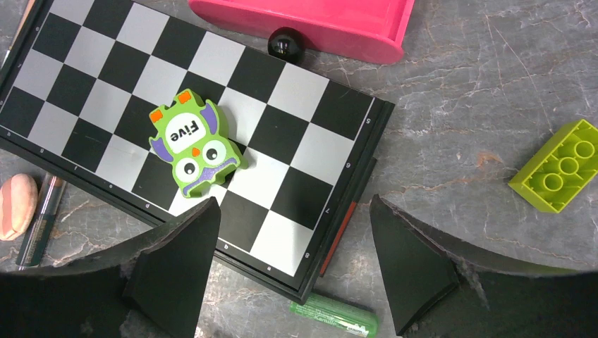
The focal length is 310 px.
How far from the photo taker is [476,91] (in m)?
0.25

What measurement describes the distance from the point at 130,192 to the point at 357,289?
0.645 feet

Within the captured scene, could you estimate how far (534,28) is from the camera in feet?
0.81

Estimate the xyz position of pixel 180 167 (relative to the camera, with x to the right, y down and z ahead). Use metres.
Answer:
(-0.083, -0.001, 0.214)

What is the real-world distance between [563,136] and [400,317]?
0.672ft

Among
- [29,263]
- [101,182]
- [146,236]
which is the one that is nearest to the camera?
[146,236]

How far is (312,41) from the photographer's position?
25.0 centimetres

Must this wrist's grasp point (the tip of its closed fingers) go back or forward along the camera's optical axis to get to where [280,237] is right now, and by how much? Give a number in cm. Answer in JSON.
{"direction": "forward", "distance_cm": 7.1}

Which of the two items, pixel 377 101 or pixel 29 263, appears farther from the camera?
pixel 29 263

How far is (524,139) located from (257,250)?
227 mm

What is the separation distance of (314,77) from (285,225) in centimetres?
11.2

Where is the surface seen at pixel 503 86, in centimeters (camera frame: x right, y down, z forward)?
(16.8, -6.8, 24.7)

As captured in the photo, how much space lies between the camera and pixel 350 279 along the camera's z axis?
248 millimetres

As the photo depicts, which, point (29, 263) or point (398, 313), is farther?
point (29, 263)

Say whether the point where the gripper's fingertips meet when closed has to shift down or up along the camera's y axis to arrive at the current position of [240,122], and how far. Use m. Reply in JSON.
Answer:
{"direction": "up", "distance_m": 0.052}

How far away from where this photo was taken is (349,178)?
218 millimetres

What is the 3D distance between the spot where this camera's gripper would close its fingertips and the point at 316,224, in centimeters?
7.4

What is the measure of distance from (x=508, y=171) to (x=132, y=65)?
315mm

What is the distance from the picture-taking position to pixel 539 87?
243mm

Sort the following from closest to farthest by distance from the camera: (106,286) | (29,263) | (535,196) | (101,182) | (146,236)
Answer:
(106,286) < (146,236) < (535,196) < (101,182) < (29,263)

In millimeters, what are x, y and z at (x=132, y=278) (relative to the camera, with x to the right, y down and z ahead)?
(-39, 26, 72)

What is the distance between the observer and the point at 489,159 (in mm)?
243

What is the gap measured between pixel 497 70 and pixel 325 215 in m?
0.19

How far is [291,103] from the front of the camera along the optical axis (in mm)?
228

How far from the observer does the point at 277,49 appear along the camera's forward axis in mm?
237

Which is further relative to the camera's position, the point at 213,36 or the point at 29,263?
the point at 29,263

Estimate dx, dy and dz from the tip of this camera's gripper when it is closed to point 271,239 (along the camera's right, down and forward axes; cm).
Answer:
(-1.7, 3.3, 7.2)
